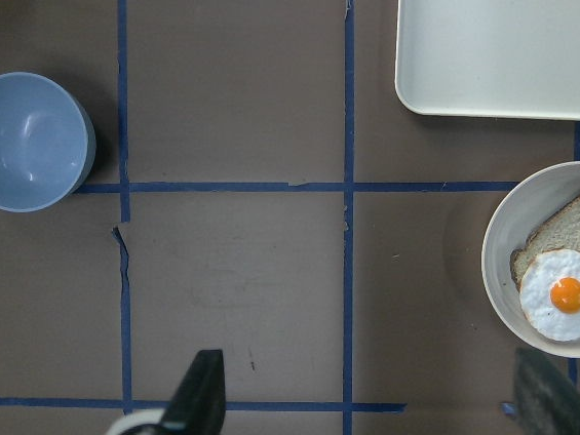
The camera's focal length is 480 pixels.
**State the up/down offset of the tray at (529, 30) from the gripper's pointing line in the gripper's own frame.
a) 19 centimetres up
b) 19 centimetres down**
a

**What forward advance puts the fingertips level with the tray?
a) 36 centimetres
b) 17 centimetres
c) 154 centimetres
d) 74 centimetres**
a

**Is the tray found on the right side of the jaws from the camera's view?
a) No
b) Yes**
b

